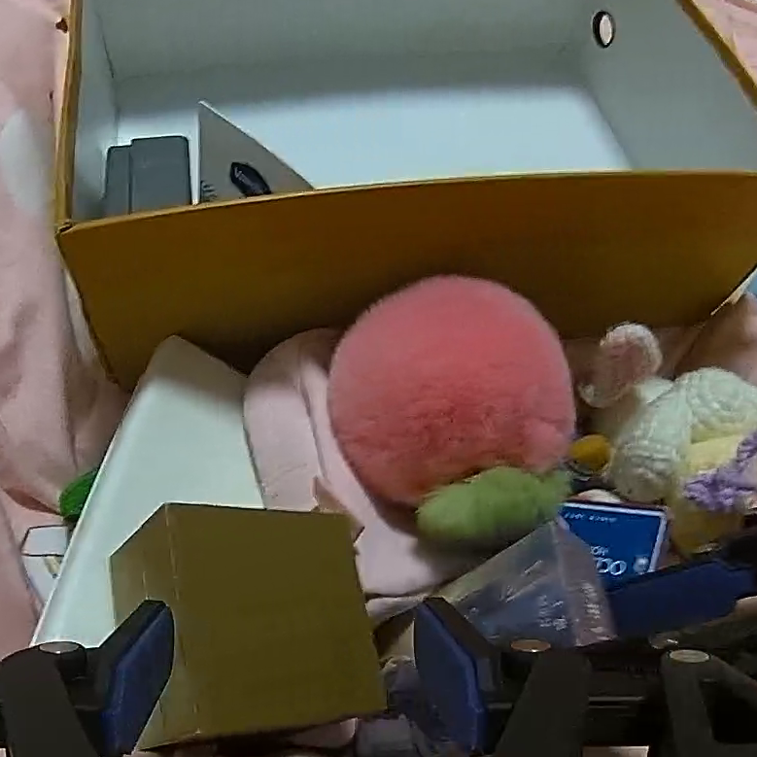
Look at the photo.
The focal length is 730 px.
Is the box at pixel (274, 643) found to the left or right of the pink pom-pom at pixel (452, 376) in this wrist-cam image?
left
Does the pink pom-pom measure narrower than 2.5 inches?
No
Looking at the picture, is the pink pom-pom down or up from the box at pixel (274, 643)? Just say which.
up
